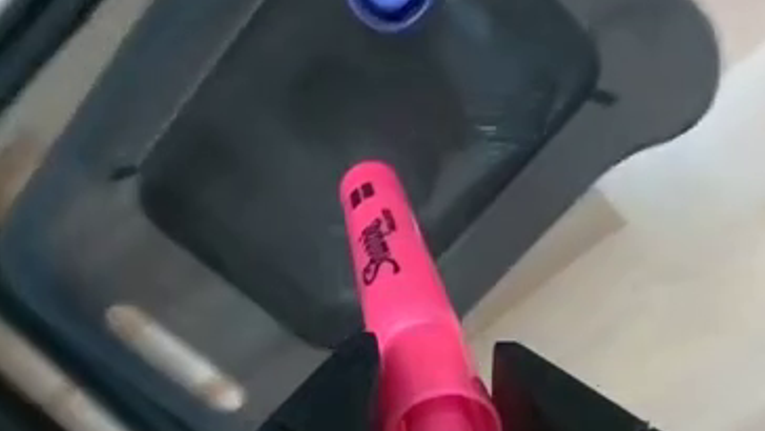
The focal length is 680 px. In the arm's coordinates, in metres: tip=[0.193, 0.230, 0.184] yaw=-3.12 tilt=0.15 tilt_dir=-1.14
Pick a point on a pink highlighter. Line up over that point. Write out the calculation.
Pink highlighter: at (442, 421)
Going straight down, the gripper lands at: (447, 368)
Offset right in the image ≈ -0.001 m
Offset up in the image ≈ -0.002 m
Image right, in the arm's axes = (cos(yaw), sin(yaw)) = (cos(-3.12), sin(-3.12)) = (-1.000, -0.022)
Image up, in the arm's axes = (-sin(yaw), cos(yaw)) = (0.022, -1.000)
Move = offset right · image right + offset up · image up = -0.001 · (-1.000, -0.022) + (-0.002) · (0.022, -1.000) = (0.001, 0.002) m
New position = tip + move = (0.193, 0.230) + (0.001, 0.002) = (0.194, 0.232) m
Length of the move = √(0.001² + 0.002²) = 0.002 m
Lined up before the move (within 0.02 m)? 0.002 < 0.02, so yes
